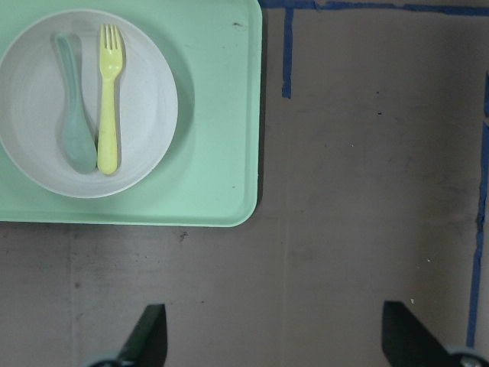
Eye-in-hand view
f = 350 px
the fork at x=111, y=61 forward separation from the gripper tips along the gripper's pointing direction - 24 centimetres
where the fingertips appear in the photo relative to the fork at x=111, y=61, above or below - below
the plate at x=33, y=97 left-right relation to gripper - left
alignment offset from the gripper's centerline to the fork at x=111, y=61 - 16 centimetres to the left, 17 centimetres up
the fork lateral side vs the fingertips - left
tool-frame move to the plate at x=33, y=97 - 25 centimetres to the left, 13 centimetres up, 25 centimetres forward
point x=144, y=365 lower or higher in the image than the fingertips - lower
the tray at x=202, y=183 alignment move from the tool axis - 6 centimetres to the left, 3 centimetres up
